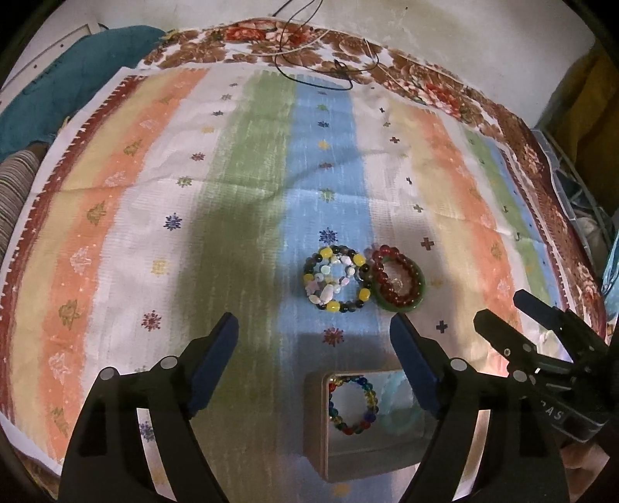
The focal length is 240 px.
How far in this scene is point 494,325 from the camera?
11.6cm

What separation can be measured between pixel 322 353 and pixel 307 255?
108mm

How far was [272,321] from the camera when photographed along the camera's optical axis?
0.224 m

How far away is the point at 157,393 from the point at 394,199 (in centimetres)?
34.8

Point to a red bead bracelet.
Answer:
[402,296]

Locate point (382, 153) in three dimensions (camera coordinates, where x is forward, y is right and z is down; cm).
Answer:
(37.3, 11.9, -17.5)

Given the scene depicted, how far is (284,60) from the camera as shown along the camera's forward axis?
0.483m

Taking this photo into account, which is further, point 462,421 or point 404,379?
point 404,379

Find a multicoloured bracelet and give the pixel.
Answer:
(350, 428)

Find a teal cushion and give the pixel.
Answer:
(58, 89)

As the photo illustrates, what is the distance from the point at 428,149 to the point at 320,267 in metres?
0.378

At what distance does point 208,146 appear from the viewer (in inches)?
11.91

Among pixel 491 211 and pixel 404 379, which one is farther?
pixel 491 211

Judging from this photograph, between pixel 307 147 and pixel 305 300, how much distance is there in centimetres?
23.5

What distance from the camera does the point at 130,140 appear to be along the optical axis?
0.915ft

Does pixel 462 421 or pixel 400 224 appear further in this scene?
pixel 400 224

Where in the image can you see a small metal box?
(315, 422)

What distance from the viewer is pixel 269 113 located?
1.189 ft

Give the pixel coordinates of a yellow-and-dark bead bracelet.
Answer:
(364, 295)

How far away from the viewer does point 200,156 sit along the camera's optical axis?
0.957 ft

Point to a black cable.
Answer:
(310, 74)

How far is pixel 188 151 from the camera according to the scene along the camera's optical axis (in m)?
0.291

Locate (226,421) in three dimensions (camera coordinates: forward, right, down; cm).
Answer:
(16.6, -7.9, 15.1)
